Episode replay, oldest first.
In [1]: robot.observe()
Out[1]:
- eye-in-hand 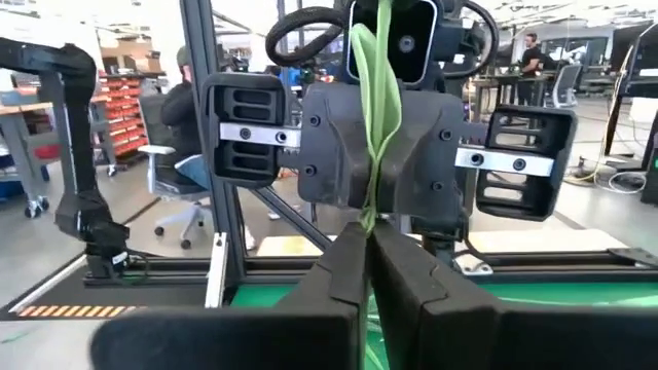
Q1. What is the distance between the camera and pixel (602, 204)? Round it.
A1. 281 centimeters.

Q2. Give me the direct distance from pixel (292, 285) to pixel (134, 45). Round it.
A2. 493 centimeters.

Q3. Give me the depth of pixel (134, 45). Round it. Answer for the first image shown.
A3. 434 centimeters.

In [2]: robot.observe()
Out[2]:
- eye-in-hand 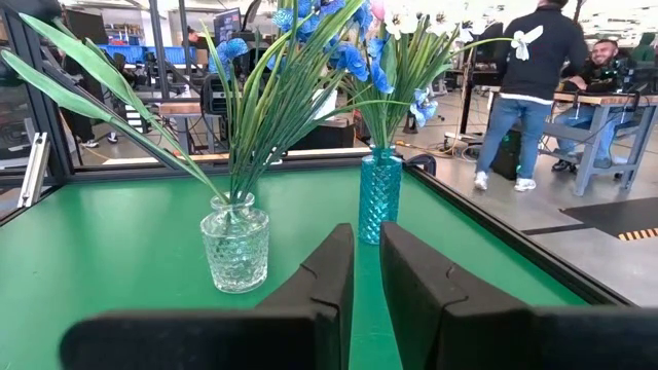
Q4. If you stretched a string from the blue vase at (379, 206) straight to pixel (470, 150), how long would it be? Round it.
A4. 380 centimeters.

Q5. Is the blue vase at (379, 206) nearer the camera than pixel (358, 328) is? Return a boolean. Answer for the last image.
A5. False

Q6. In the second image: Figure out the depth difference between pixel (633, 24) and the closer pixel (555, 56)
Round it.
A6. 92 centimeters.

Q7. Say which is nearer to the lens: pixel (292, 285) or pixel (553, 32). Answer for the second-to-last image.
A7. Pixel (292, 285).

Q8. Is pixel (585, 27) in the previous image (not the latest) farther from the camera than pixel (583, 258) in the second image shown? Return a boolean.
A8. True

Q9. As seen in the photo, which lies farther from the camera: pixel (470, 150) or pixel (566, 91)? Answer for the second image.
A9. Pixel (470, 150).

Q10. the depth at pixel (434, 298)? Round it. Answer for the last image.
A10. 6 centimeters.

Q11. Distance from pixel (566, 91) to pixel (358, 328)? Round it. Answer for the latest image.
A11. 340 centimeters.

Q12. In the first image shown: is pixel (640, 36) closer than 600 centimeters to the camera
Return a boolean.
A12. True

